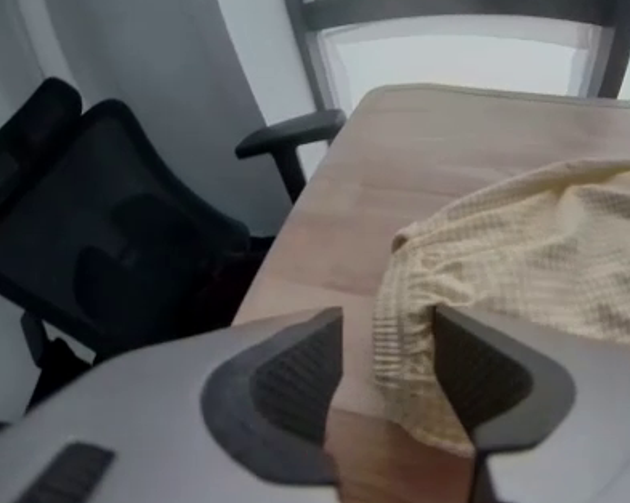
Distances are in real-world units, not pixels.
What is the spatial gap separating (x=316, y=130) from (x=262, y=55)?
345mm

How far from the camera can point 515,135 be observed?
20.2 cm

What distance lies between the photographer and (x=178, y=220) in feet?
1.886

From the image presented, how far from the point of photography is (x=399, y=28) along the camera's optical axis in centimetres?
46.4

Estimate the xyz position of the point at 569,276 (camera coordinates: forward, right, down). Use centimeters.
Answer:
(11.4, 17.6, 3.0)

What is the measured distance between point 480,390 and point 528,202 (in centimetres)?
15.9

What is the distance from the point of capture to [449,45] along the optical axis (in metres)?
0.441

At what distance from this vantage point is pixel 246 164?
0.728m

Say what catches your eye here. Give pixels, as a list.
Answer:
- pants [409,329]
- black office chair [95,250]

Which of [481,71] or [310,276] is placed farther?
[481,71]

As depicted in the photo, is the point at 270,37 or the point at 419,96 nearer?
the point at 419,96

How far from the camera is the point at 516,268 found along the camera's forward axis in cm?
13.1

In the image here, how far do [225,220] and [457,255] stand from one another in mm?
627

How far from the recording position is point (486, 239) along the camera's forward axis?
150 millimetres

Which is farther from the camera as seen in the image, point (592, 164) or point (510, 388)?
point (592, 164)

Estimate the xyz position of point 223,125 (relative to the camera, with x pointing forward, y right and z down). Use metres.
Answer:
(0.634, -0.277, -0.340)

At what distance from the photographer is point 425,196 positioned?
20.9 cm

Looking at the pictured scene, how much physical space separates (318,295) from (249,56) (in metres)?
0.567
